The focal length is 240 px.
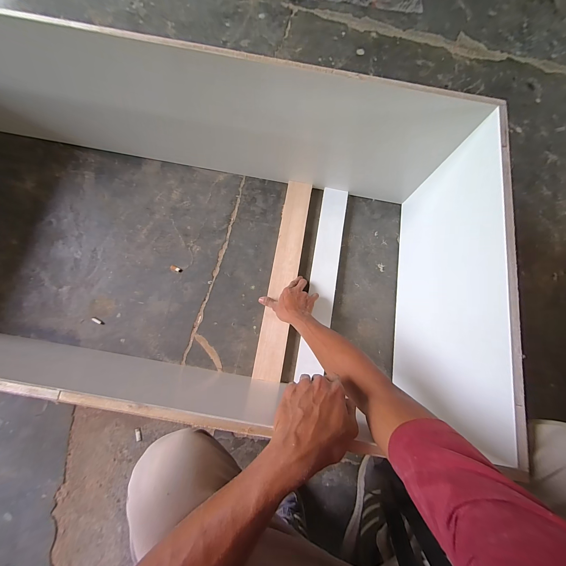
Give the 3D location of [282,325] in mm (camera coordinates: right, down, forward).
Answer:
(-2, 115, 653)

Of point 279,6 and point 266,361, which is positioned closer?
point 266,361

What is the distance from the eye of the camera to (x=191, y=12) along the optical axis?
871mm

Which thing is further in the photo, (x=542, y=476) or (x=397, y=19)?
(x=397, y=19)

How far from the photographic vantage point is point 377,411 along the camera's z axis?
1.031 feet

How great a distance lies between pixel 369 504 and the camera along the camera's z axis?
20.38 inches

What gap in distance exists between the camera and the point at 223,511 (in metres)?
0.237

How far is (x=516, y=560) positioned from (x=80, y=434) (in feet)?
2.621

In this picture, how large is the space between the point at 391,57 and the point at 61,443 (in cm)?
155.6

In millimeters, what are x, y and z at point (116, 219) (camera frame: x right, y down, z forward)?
(-486, -185, 710)

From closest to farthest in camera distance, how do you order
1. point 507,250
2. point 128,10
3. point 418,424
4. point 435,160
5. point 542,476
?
point 418,424 < point 542,476 < point 507,250 < point 435,160 < point 128,10

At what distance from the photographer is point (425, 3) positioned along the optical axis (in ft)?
3.114

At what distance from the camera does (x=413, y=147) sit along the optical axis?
637 millimetres

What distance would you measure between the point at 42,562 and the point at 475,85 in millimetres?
1850

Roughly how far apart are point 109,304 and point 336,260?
25.47 inches

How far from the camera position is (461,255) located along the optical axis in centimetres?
49.5

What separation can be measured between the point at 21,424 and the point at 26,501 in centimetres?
16.7

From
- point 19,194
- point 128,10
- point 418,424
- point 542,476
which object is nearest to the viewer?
point 418,424

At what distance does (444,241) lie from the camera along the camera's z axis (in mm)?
556

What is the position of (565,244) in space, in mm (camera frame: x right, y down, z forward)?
(886, -122, 760)

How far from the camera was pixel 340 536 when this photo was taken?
54.7cm

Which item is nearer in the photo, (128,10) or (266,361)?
(266,361)

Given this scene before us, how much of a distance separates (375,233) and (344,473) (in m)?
0.652
